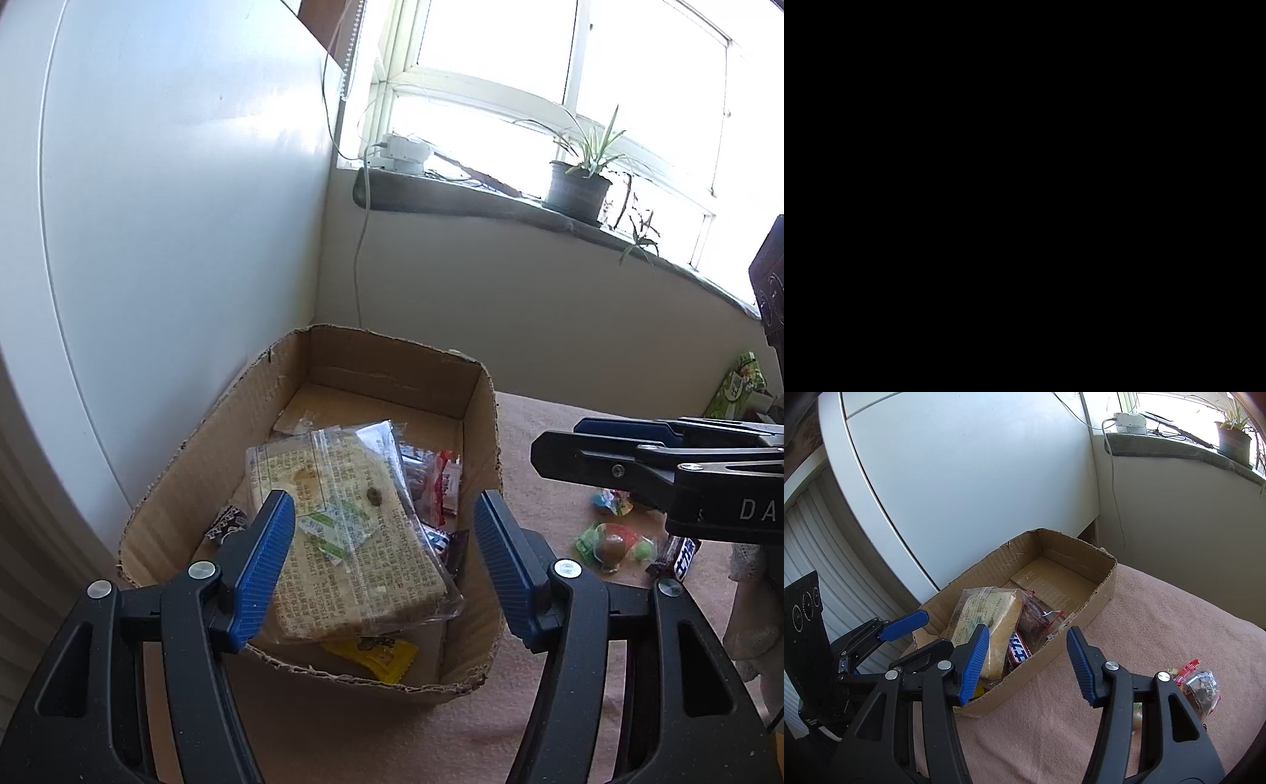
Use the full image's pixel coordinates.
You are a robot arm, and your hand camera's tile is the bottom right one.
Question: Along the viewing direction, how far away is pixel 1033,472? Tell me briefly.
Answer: 36.2 cm.

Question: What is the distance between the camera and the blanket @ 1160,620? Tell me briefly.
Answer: 19.4 cm, roughly.

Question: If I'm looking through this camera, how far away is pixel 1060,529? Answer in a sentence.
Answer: The camera is 50.9 cm from pixel 1060,529.

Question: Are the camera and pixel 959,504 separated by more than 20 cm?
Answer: yes

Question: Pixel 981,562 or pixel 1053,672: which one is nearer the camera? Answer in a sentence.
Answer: Pixel 1053,672 is in front.

